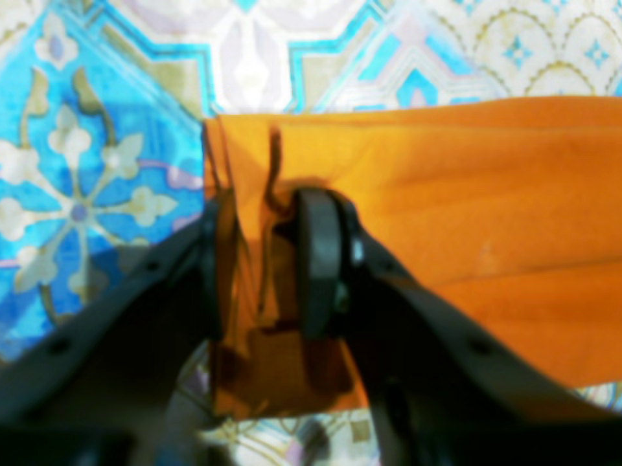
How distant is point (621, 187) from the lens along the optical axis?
0.485 ft

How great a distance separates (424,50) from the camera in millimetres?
138

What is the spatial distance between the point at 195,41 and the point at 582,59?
15.5cm

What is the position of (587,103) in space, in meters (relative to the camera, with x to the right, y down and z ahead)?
(0.112, -0.053, 0.153)

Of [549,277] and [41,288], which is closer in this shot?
[41,288]

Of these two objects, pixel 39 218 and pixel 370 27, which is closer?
pixel 39 218

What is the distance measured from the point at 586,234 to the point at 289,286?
120mm

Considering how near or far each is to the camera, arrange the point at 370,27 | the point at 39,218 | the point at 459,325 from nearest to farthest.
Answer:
1. the point at 459,325
2. the point at 39,218
3. the point at 370,27

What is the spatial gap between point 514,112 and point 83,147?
16.0 centimetres

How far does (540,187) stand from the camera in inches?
5.40

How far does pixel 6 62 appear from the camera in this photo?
0.345 feet

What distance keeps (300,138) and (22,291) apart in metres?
0.10

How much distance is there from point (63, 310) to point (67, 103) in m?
0.07

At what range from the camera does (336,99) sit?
13.1 centimetres

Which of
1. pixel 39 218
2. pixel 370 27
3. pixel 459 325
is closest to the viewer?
pixel 459 325

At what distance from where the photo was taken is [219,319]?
9.6cm

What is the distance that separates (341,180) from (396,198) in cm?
2.1

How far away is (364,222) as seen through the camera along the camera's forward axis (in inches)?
4.71

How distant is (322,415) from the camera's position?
0.13m

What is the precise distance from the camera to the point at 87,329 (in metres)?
0.06

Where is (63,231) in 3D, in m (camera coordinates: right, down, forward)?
(-0.083, -0.001, 0.111)

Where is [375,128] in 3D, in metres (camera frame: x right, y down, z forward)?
(0.020, -0.034, 0.116)

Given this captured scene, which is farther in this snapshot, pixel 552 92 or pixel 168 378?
pixel 552 92
